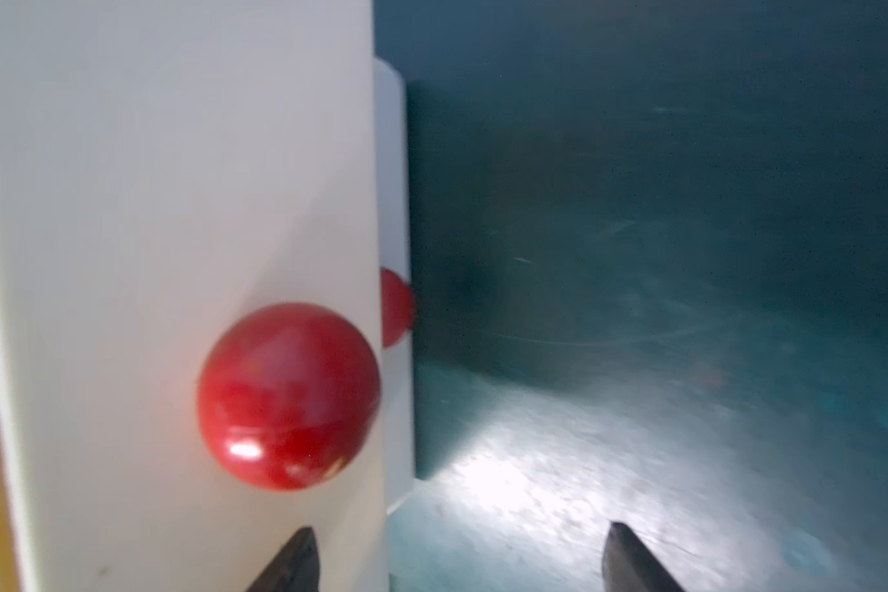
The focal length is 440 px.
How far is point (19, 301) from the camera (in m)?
0.073
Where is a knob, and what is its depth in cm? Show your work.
Pixel: (289, 395)
Opposite edges: (207, 359), (368, 432)
Apparent span = sqrt((368 - 207)^2 + (432 - 359)^2) = 177 px
Physical span: about 3.8 cm
Distance = focal length * physical span / apparent span = 440 * 3.8 / 177 = 9.4 cm
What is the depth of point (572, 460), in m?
0.170
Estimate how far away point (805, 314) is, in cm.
12.5
